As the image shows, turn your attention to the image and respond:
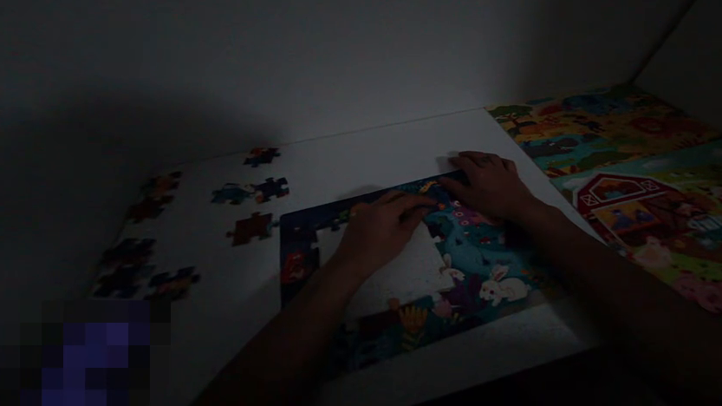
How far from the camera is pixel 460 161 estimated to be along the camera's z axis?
0.36 meters

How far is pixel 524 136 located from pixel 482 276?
0.971ft

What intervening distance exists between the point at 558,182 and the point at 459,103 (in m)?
0.26

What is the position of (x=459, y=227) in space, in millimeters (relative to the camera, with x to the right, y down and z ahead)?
(122, 42, 328)

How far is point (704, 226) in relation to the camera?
24.0 cm

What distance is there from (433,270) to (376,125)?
329 millimetres

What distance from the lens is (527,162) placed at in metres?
0.35

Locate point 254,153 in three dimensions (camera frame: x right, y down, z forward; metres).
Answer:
(-0.176, -0.114, 0.510)

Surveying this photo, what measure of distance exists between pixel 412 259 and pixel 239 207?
0.27 metres

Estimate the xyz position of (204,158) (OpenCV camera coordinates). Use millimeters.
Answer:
(-259, -107, 534)

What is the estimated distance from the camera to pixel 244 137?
1.708 ft

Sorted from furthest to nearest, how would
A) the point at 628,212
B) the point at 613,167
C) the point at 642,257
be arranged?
the point at 613,167 → the point at 628,212 → the point at 642,257

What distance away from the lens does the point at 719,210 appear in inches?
9.50

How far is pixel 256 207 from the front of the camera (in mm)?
437

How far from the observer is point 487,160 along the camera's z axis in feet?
1.10

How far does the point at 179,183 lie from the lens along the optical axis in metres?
0.51

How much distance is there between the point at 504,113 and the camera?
0.42 meters

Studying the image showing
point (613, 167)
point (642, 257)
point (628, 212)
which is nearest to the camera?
point (642, 257)

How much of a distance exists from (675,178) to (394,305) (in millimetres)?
423

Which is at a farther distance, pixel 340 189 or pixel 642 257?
pixel 340 189

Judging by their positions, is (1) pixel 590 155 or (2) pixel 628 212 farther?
(1) pixel 590 155

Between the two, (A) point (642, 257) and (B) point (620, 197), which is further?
(B) point (620, 197)

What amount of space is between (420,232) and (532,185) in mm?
176
